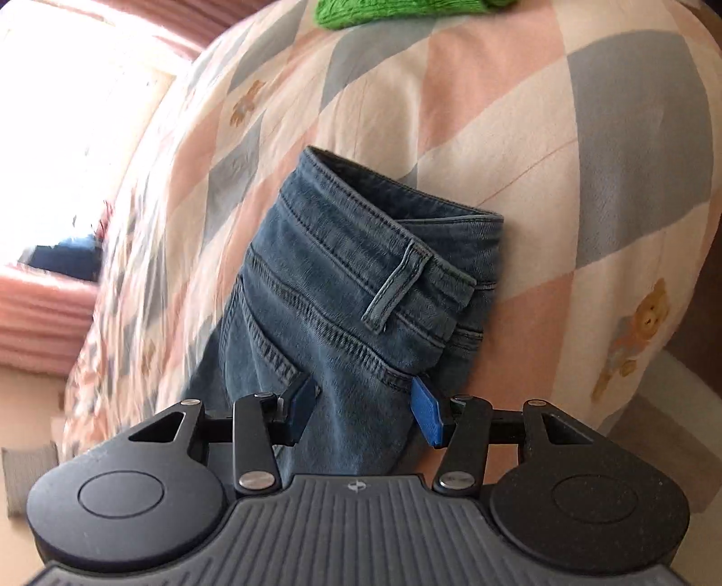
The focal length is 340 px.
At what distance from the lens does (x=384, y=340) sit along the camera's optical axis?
177mm

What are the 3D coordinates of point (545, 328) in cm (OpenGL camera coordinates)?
(9.4, -0.9, -15.9)

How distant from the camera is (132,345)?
24.38 inches

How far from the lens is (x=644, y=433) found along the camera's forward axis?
11.5cm

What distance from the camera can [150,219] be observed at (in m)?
0.667

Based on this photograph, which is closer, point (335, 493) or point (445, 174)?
point (335, 493)

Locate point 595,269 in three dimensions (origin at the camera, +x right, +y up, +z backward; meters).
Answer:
(0.118, 0.021, -0.144)

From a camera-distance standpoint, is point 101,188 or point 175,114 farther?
point 101,188

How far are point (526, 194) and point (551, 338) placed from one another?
82 mm

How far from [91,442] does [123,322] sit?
48.4 cm

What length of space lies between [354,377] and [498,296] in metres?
0.091

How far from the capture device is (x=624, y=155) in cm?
13.0

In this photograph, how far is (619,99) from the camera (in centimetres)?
12.7

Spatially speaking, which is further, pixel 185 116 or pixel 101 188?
pixel 101 188

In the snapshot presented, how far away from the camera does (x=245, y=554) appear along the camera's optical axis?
3.9 centimetres

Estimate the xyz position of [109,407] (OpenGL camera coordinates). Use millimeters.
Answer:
(-763, -289, -766)

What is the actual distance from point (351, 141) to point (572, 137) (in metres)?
0.182

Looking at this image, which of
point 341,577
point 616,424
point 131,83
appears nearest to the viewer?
point 341,577

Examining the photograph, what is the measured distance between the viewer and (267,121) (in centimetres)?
37.5

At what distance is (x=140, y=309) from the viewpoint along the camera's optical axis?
59.5 centimetres

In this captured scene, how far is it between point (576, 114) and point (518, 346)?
143 millimetres

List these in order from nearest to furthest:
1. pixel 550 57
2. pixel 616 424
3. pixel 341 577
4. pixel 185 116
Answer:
pixel 341 577
pixel 616 424
pixel 550 57
pixel 185 116

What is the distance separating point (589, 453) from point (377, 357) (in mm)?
126
